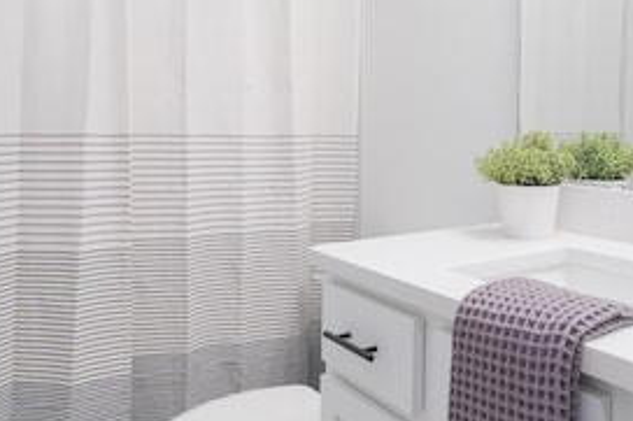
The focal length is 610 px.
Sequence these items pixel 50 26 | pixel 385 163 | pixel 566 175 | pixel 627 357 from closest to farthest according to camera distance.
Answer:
pixel 627 357 → pixel 566 175 → pixel 50 26 → pixel 385 163

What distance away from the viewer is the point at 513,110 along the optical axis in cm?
139

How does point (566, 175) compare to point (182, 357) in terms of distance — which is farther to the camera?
point (182, 357)

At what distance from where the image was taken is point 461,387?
0.77m

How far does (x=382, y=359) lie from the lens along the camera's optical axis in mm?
983

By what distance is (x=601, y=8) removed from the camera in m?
1.21

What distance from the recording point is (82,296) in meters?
1.64

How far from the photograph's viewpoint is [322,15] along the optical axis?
6.12 ft

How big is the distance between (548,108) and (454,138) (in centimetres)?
29

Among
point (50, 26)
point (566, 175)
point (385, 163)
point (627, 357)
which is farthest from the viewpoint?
point (385, 163)

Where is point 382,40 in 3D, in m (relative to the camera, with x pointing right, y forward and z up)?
(0.21, 1.81, 0.53)

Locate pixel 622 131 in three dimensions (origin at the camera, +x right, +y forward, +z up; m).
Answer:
(0.64, 1.20, 0.17)

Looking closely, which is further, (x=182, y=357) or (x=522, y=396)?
(x=182, y=357)

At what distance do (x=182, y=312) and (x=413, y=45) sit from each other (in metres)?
0.98

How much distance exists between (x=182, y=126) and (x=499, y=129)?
0.85 metres

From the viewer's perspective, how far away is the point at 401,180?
178 cm

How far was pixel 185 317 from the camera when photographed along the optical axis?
1.79 m

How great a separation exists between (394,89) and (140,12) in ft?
2.41

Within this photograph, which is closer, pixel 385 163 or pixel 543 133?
pixel 543 133

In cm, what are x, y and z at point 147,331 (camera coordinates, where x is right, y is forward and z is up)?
(-44, 176, -31)

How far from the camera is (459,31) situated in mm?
1514

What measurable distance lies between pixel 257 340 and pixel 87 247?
0.56 m

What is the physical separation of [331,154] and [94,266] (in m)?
0.75
